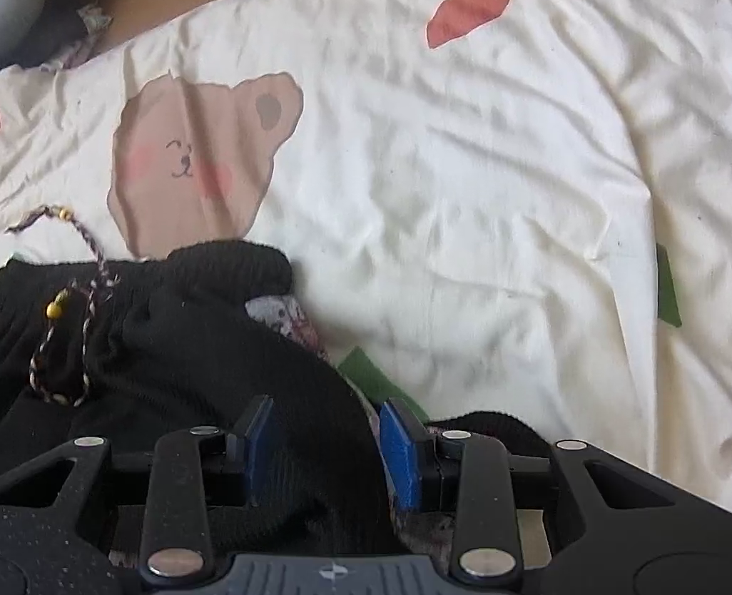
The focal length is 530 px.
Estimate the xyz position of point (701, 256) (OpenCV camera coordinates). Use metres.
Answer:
(0.159, -0.018, 0.218)

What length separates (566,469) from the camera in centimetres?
8.2

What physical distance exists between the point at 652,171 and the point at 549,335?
10.3 centimetres

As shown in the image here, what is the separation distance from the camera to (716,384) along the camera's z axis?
0.616 ft

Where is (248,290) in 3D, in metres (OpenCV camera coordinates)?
(-0.062, -0.004, 0.281)

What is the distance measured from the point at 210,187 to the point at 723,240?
0.31m

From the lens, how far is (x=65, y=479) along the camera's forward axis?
0.08m

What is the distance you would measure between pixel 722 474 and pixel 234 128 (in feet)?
1.21

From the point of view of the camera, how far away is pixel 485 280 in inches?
10.28

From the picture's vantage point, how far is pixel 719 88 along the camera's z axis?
23.8 cm

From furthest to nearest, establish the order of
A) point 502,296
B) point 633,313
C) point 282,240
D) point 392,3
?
point 392,3
point 282,240
point 502,296
point 633,313

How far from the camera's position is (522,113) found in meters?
0.28

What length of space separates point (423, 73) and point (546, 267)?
6.25 inches

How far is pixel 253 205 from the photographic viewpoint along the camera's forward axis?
33.6 cm

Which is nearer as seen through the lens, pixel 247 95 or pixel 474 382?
pixel 474 382

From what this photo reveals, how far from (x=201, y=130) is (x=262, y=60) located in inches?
2.93

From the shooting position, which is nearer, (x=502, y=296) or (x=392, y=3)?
(x=502, y=296)

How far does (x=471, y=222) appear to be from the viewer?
0.904 ft

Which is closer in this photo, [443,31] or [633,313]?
[633,313]

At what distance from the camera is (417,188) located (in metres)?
0.30

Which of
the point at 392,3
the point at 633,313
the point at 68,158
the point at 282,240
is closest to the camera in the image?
the point at 633,313

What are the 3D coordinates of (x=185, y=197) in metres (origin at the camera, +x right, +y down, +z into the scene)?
(-0.127, -0.070, 0.361)

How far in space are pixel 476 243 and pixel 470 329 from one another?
4.7 centimetres
